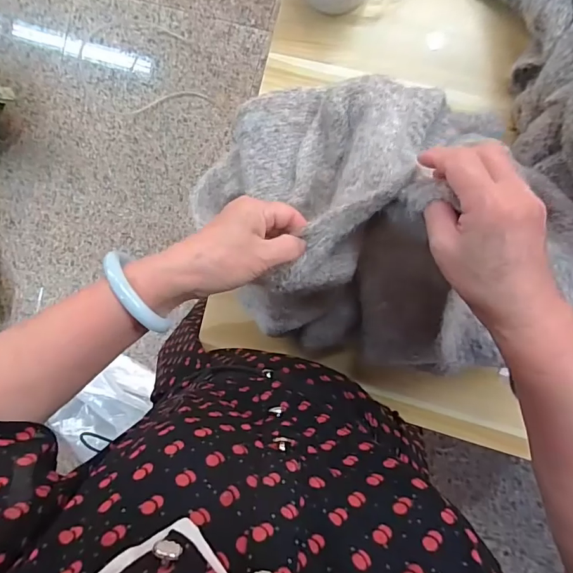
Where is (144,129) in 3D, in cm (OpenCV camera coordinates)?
(-44.0, -48.4, 122.2)

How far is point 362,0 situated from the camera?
0.49 m

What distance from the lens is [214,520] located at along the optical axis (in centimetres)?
20.7

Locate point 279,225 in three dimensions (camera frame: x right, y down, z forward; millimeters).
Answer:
(-7, -47, 318)

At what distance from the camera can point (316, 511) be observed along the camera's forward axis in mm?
230

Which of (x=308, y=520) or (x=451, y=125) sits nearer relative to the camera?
(x=308, y=520)

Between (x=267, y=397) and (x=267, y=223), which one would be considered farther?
(x=267, y=397)

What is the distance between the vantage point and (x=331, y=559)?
0.21 metres

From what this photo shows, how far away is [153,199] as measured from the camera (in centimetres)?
126.2

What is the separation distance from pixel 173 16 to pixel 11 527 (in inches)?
52.35

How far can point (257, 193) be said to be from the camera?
470 millimetres

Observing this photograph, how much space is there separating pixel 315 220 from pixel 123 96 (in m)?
1.16

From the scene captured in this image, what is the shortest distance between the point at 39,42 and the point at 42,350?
1362 millimetres

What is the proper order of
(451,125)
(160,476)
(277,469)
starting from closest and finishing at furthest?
(160,476) < (277,469) < (451,125)

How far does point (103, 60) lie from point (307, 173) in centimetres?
110.0

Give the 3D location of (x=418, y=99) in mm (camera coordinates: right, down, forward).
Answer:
(123, -178, 401)

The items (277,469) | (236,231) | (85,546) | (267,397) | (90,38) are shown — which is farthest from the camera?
(90,38)

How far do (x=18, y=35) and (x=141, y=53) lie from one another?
0.41 m

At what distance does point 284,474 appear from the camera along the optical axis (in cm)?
24.4

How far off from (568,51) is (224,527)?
0.49m

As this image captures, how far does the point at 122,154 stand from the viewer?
1238mm

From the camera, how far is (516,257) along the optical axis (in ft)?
0.88

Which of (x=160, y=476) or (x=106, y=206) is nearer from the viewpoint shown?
(x=160, y=476)
